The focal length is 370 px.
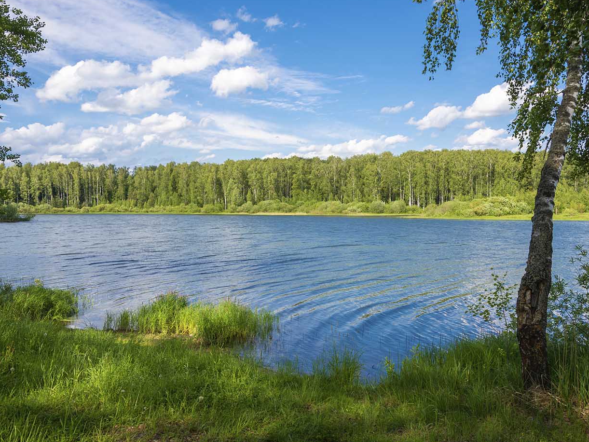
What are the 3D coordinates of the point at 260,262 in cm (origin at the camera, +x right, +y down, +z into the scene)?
(-230, 287, 2529)

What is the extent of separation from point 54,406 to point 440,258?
26.5 meters

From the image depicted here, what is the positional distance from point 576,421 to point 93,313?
44.7 feet

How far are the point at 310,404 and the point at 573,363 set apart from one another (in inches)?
157

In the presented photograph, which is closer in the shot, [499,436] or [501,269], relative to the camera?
[499,436]

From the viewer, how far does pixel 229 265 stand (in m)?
24.4

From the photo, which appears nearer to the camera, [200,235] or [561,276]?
[561,276]

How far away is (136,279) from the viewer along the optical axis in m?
19.6

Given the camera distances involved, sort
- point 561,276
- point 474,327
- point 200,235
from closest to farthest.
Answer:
1. point 474,327
2. point 561,276
3. point 200,235

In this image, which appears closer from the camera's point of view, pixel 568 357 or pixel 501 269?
pixel 568 357

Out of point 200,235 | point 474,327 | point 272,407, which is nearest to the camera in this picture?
point 272,407

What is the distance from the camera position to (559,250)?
97.5 feet

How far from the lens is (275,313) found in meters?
13.4

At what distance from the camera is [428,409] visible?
493cm

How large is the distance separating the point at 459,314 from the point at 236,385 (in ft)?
33.9

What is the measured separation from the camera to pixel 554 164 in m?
5.08

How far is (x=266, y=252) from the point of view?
99.9 feet

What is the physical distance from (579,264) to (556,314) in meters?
13.0

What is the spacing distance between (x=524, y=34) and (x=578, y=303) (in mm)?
5777

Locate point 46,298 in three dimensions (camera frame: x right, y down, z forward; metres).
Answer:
(-8.55, 2.69, 12.81)

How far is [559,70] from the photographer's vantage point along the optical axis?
19.0ft

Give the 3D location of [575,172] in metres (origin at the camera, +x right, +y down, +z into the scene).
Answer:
(5.91, -1.02, 7.70)

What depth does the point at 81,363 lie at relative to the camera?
5656 millimetres
